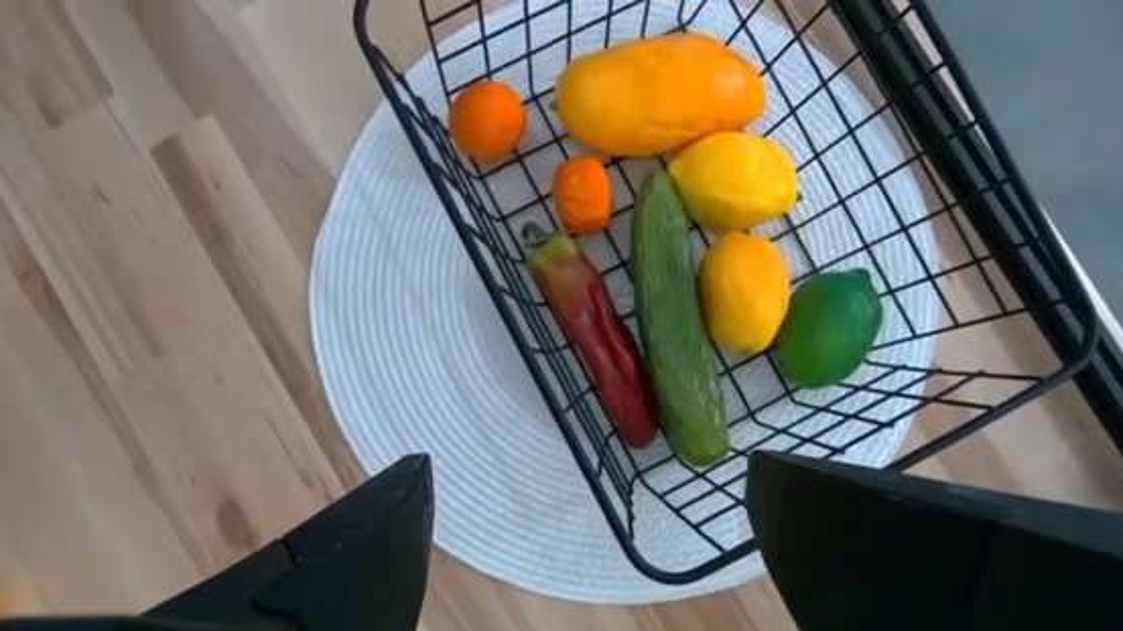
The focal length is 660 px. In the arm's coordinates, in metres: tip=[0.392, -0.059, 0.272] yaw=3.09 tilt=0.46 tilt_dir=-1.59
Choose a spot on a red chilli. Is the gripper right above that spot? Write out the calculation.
Red chilli: pixel (596, 347)
Where the gripper would land: (557, 448)
Gap right in the image ≈ 0.019 m
Gap up in the image ≈ 0.054 m
Image right, in the arm's axes = (cos(yaw), sin(yaw)) = (cos(3.09), sin(3.09)) = (-0.999, 0.052)
Image up, in the arm's axes = (-sin(yaw), cos(yaw)) = (-0.052, -0.999)
Move = gap right × image right + gap up × image up = 0.019 × (-0.999, 0.052) + 0.054 × (-0.052, -0.999) = (-0.022, -0.053) m
Target = tip + move = (0.392, -0.059) + (-0.022, -0.053) = (0.370, -0.112) m
Length of the move = √((-0.022)² + (-0.053)²) = 0.057 m
Lined up (within 0.02 m)? 0.057 ≥ 0.02, so no
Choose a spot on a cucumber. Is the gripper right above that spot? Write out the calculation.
Cucumber: pixel (677, 323)
Where the gripper would land: (557, 448)
Gap right in the image ≈ 0.063 m
Gap up in the image ≈ 0.067 m
Image right, in the arm's axes = (cos(yaw), sin(yaw)) = (cos(3.09), sin(3.09)) = (-0.999, 0.052)
Image up, in the arm's axes = (-sin(yaw), cos(yaw)) = (-0.052, -0.999)
Move = gap right × image right + gap up × image up = 0.063 × (-0.999, 0.052) + 0.067 × (-0.052, -0.999) = (-0.066, -0.064) m
Target = tip + move = (0.392, -0.059) + (-0.066, -0.064) = (0.326, -0.123) m
Length of the move = √((-0.066)² + (-0.064)²) = 0.092 m
Lined up (within 0.02 m)? 0.092 ≥ 0.02, so no
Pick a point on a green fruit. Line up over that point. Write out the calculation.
Green fruit: pixel (825, 323)
Where the gripper would land: (557, 448)
Gap right in the image ≈ 0.142 m
Gap up in the image ≈ 0.067 m
Image right, in the arm's axes = (cos(yaw), sin(yaw)) = (cos(3.09), sin(3.09)) = (-0.999, 0.052)
Image up, in the arm's axes = (-sin(yaw), cos(yaw)) = (-0.052, -0.999)
Move = gap right × image right + gap up × image up = 0.142 × (-0.999, 0.052) + 0.067 × (-0.052, -0.999) = (-0.145, -0.060) m
Target = tip + move = (0.392, -0.059) + (-0.145, -0.060) = (0.247, -0.119) m
Length of the move = √((-0.145)² + (-0.060)²) = 0.157 m
Lined up already (within 0.02 m)? 0.157 ≥ 0.02, so no
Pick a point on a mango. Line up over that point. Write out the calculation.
Mango: pixel (658, 92)
Where the gripper would land: (557, 448)
Gap right in the image ≈ 0.051 m
Gap up in the image ≈ 0.187 m
Image right, in the arm's axes = (cos(yaw), sin(yaw)) = (cos(3.09), sin(3.09)) = (-0.999, 0.052)
Image up, in the arm's axes = (-sin(yaw), cos(yaw)) = (-0.052, -0.999)
Move = gap right × image right + gap up × image up = 0.051 × (-0.999, 0.052) + 0.187 × (-0.052, -0.999) = (-0.061, -0.184) m
Target = tip + move = (0.392, -0.059) + (-0.061, -0.184) = (0.331, -0.243) m
Length of the move = √((-0.061)² + (-0.184)²) = 0.194 m
Lined up already (within 0.02 m)? 0.194 ≥ 0.02, so no
